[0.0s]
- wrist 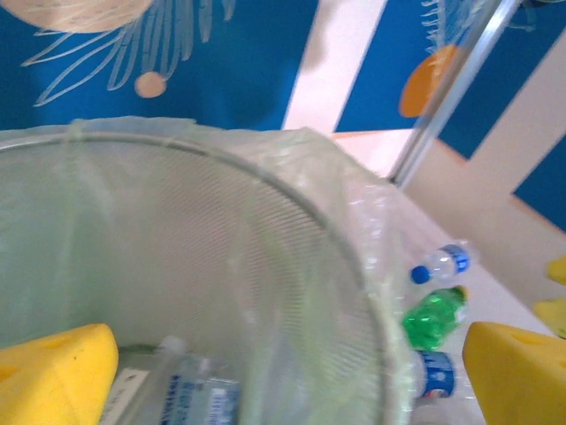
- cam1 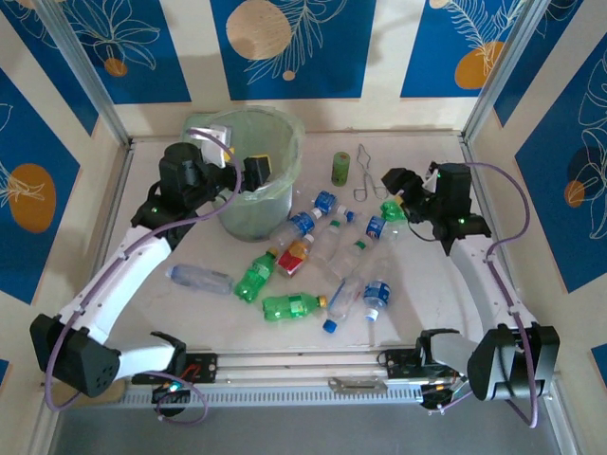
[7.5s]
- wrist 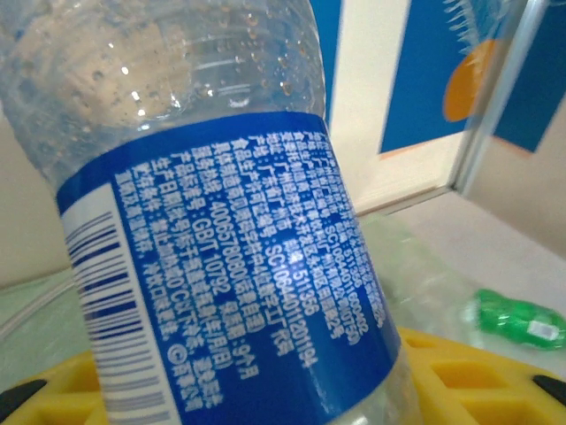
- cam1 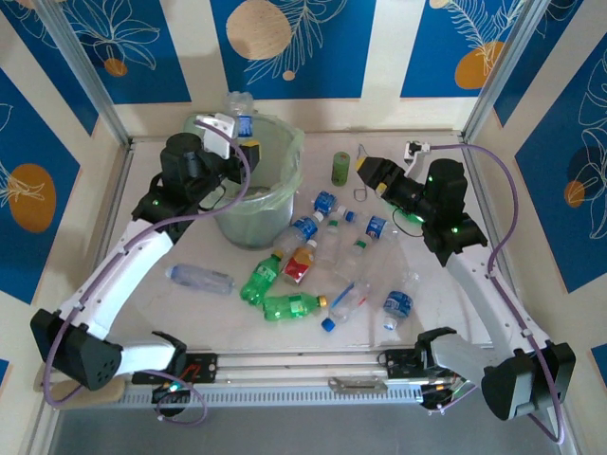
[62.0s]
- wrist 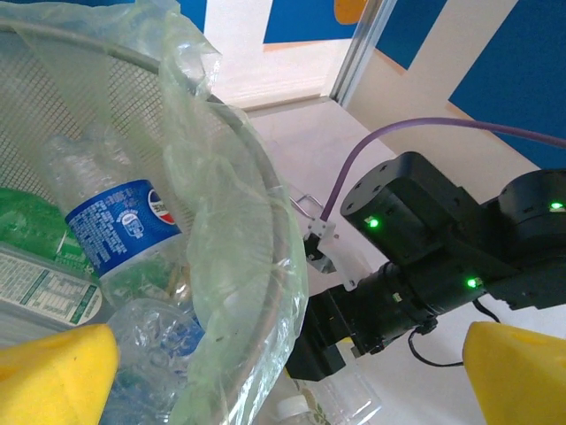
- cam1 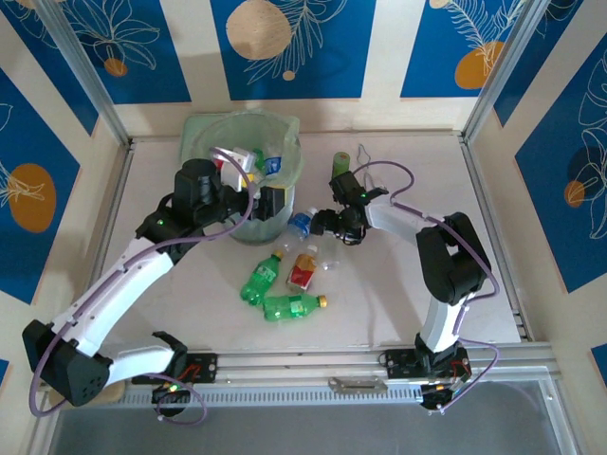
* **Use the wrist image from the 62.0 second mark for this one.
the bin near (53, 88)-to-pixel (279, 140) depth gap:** 17.7 inches
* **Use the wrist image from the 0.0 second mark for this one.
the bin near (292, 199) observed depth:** 9.2 inches
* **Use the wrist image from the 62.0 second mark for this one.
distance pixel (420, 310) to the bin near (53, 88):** 11.9 inches
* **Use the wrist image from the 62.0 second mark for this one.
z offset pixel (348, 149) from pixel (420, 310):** 17.4 inches
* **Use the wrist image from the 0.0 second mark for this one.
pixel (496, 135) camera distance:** 27.9 inches
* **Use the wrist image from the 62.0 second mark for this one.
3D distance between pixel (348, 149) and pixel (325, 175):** 4.5 inches
